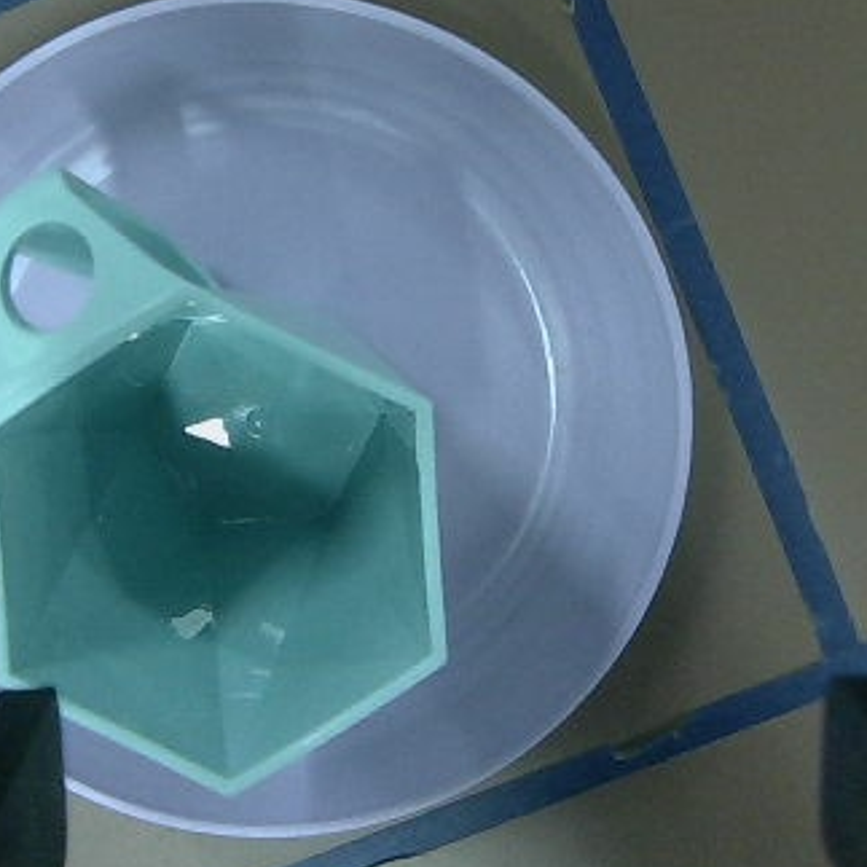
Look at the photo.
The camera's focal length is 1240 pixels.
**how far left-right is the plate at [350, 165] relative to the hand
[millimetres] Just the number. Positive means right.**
-10

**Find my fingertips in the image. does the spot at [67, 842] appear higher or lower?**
lower

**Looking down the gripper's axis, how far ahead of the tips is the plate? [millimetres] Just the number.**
153

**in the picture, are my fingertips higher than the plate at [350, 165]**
no

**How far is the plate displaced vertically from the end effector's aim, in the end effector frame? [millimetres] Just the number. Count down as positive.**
-65

